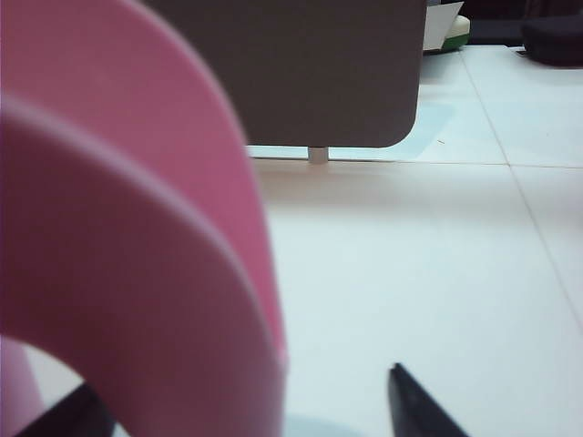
Say the depth of point (380,228). Spell it out.
Thirty-six centimetres.
How far is point (441,72) from me, looking through this camera? Spell it out.
Seventy-three centimetres.
If I drew a straight line from point (357,239) to point (511,142), how long would it be? Spell it out.
Twenty-six centimetres.
